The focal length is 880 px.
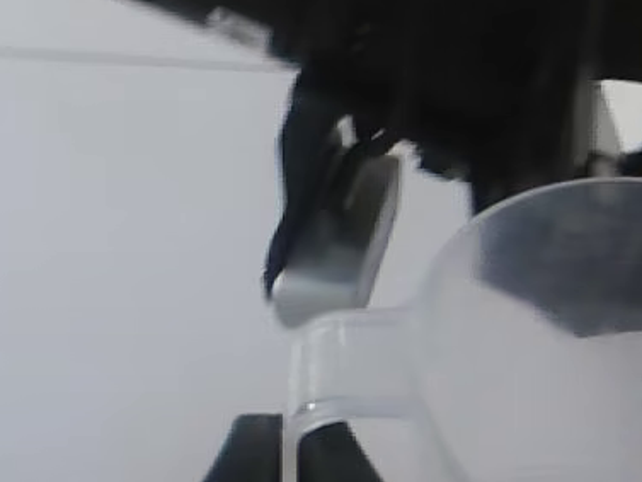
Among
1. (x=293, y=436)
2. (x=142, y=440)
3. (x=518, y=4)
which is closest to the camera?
(x=293, y=436)

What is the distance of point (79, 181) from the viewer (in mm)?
650

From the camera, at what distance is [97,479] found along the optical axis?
523 mm

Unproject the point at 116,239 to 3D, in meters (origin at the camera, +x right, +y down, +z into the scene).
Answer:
(-0.144, -0.001, 0.622)

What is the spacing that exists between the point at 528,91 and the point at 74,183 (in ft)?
1.666

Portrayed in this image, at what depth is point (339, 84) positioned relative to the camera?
8.16 inches

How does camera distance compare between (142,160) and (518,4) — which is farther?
(142,160)

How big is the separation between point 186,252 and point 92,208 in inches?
3.13

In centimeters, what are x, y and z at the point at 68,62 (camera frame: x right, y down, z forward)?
(-20.3, -14.4, 71.7)

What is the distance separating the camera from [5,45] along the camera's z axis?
71.5 cm

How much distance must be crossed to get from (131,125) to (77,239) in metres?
0.112

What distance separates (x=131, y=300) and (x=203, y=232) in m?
0.073

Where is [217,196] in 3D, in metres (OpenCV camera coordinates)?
(-0.076, -0.032, 0.649)

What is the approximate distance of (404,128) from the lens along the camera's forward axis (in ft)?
0.687

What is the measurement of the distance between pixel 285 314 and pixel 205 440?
32.7 centimetres

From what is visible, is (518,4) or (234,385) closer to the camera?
(518,4)

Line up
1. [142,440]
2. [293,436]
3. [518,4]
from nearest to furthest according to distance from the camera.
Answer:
[293,436] → [518,4] → [142,440]

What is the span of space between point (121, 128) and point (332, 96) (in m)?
0.498

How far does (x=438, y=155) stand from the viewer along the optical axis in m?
0.212

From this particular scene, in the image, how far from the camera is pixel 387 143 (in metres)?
0.214

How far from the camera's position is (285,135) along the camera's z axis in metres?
0.228

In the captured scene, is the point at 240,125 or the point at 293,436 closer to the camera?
the point at 293,436

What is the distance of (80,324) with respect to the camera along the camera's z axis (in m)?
0.582
